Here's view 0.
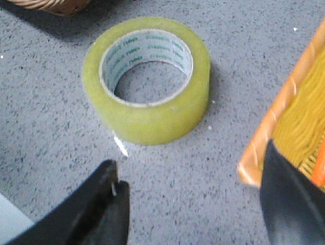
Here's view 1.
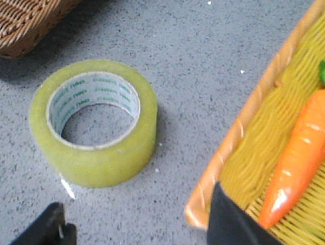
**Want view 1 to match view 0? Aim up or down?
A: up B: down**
B: down

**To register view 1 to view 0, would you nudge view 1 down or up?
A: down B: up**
B: up

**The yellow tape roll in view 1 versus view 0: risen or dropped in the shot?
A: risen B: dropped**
B: dropped

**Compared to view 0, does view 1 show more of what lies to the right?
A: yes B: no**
A: yes

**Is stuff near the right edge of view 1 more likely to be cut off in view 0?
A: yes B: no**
A: yes

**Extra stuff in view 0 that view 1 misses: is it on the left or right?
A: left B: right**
A: left

